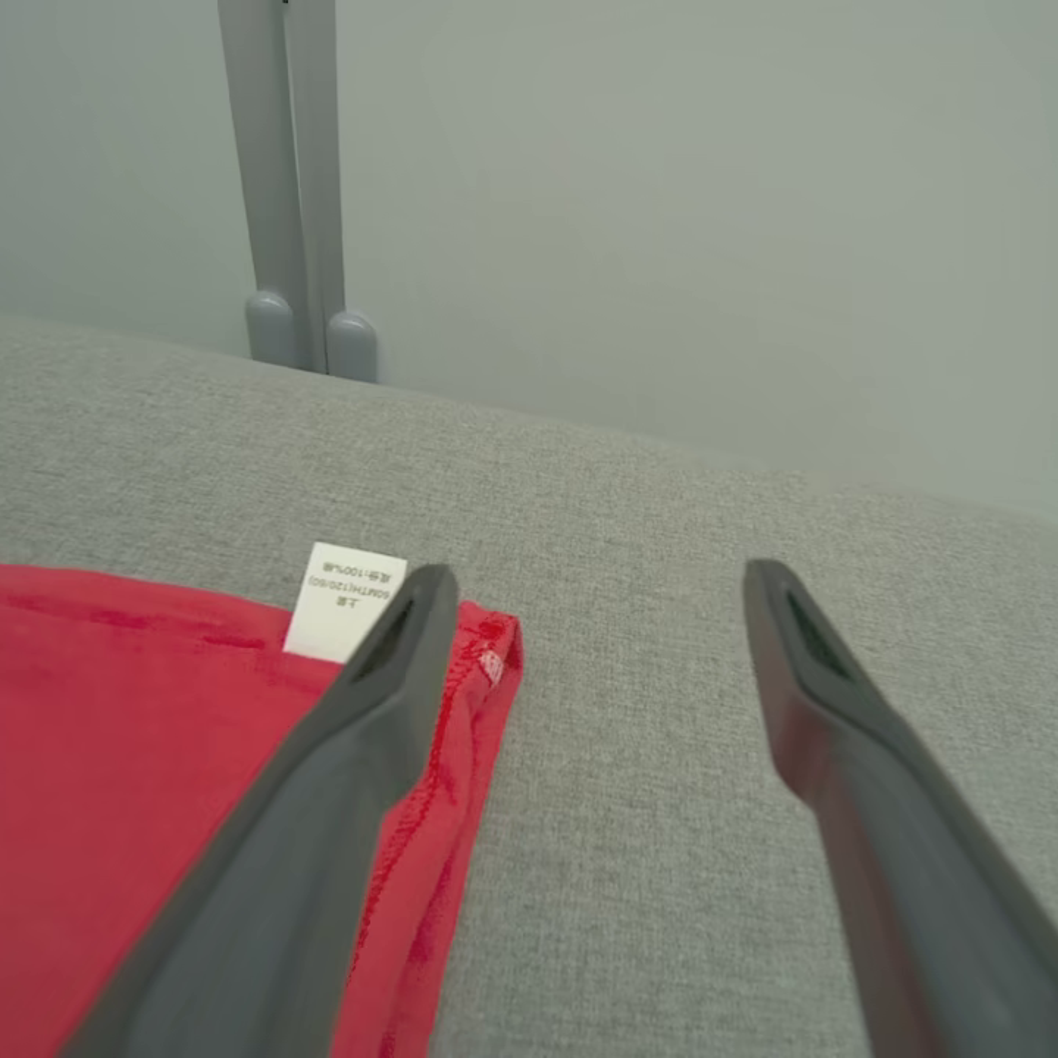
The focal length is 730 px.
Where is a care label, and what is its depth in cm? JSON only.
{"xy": [351, 582], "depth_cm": 20.3}
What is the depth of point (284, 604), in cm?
21.5
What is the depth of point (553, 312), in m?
0.57
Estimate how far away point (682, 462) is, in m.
0.33
